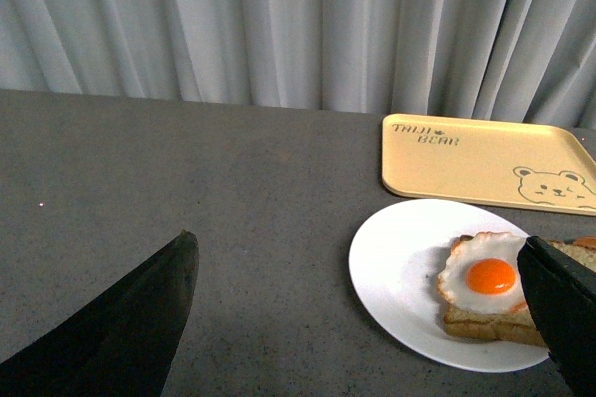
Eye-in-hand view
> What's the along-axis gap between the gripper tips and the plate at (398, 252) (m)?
about 0.240 meters
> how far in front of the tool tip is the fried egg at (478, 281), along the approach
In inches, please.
about 6.9 inches
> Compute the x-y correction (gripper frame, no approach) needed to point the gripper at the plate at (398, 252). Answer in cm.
7.5 centimeters to the right, 22.3 centimeters down
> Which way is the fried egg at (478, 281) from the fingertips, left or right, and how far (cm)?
13.2 centimeters to the right
